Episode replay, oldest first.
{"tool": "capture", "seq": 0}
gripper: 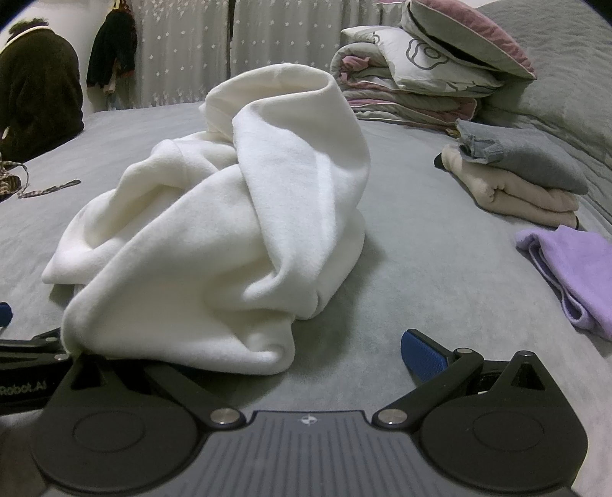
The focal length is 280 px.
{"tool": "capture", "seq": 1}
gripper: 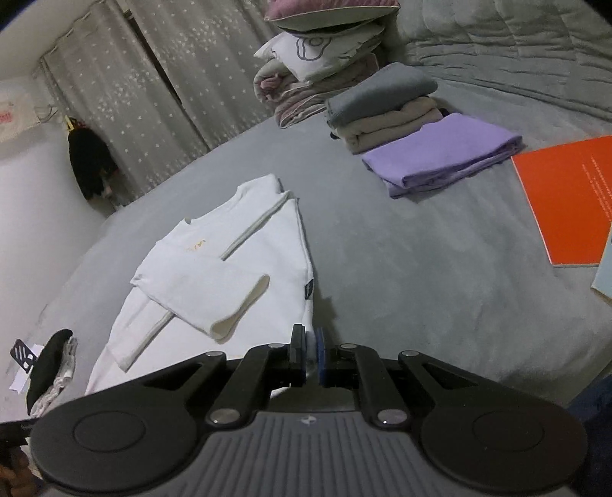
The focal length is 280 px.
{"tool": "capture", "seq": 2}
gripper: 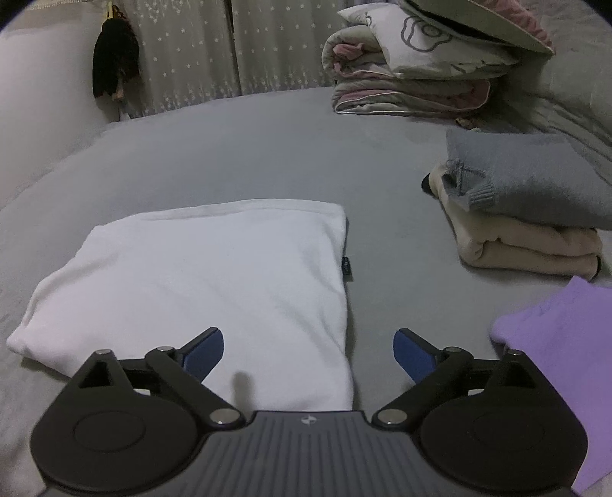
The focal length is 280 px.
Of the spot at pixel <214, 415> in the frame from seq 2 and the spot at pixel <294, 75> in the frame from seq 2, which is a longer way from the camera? The spot at pixel <294, 75> in the frame from seq 2.
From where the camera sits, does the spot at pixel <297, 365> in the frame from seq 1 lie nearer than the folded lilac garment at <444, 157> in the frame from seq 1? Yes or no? Yes.
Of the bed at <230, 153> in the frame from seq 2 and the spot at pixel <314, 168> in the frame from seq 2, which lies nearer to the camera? The spot at pixel <314, 168> in the frame from seq 2.
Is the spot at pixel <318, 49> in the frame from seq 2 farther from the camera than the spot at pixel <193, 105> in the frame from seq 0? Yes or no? Yes.
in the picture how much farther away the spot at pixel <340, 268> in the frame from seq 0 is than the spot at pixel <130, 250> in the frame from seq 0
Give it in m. About 0.088 m.
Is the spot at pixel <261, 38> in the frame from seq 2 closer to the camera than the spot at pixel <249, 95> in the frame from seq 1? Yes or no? Yes.
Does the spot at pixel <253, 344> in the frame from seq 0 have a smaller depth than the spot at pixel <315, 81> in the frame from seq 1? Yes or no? Yes.
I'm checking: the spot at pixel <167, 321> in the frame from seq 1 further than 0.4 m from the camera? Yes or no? No.
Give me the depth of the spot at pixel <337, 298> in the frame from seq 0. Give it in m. About 0.178 m.
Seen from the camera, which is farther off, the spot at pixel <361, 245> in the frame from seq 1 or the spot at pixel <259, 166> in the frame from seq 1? The spot at pixel <259, 166> in the frame from seq 1.
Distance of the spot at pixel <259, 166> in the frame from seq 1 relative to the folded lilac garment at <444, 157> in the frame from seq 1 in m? About 0.506 m.
